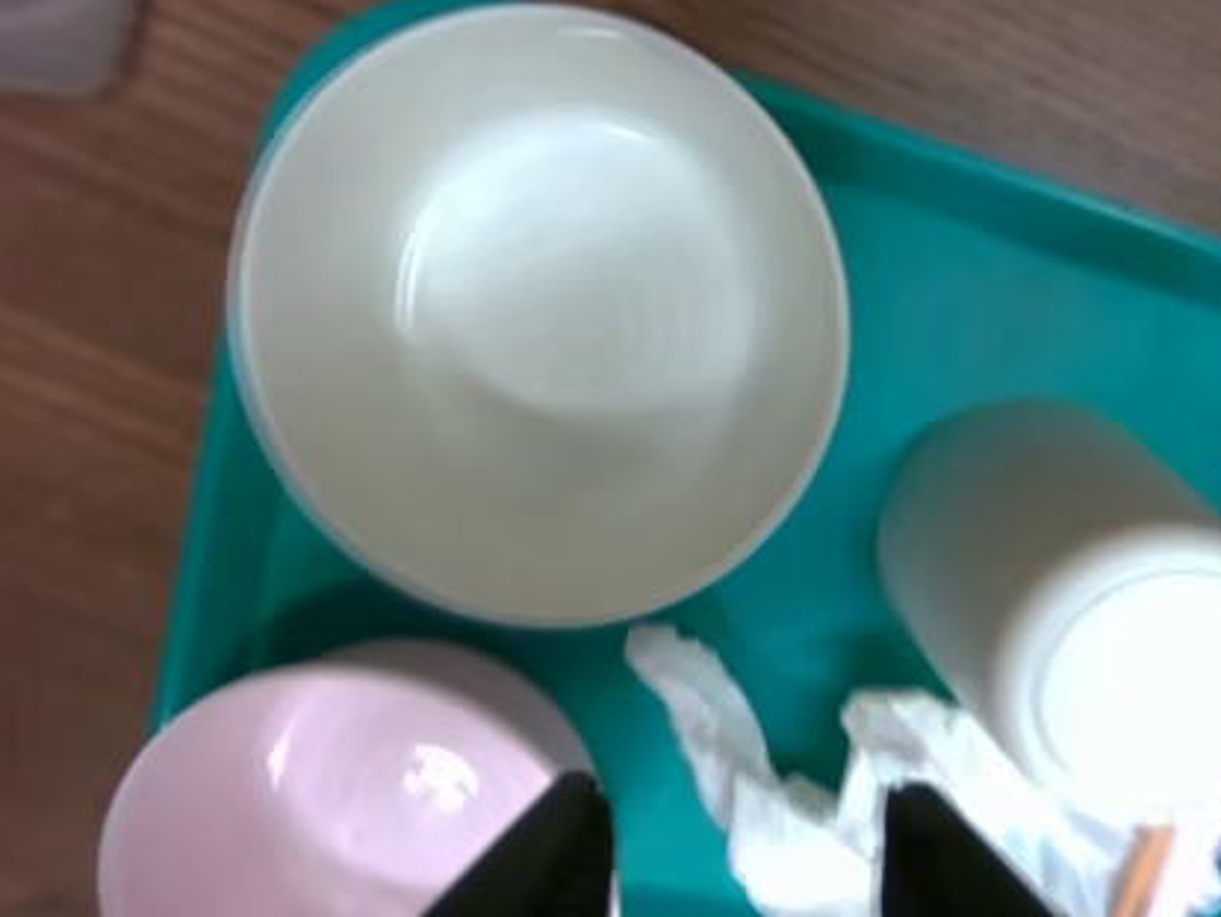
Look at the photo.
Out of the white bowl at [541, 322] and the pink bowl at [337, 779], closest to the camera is the white bowl.
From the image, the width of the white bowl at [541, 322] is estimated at 12.0 cm.
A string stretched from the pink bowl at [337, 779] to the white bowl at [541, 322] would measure 13.8 cm.
